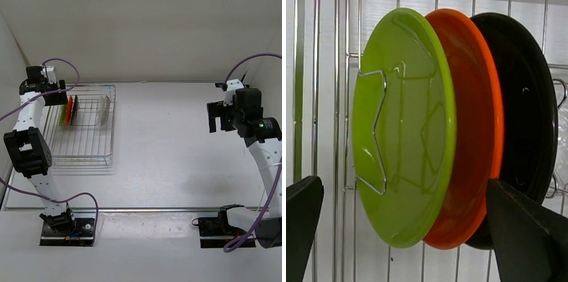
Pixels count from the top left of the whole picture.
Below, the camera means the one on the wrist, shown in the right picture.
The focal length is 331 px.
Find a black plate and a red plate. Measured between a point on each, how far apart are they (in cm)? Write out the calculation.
Black plate: at (530, 111), depth ≈ 17.0 cm
Red plate: at (475, 111), depth ≈ 16.8 cm
Offset across the image ≈ 2.9 cm
Depth offset = 17.0 - 16.8 = 0.2 cm
Total distance = √(offset across the image² + depth offset²) = √(2.9² + 0.2²) = 2.9 cm
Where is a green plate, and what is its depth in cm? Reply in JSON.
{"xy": [404, 129], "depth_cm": 19.2}
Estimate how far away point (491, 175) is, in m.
0.158
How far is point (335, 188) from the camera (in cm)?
29.4
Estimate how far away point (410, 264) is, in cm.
31.2
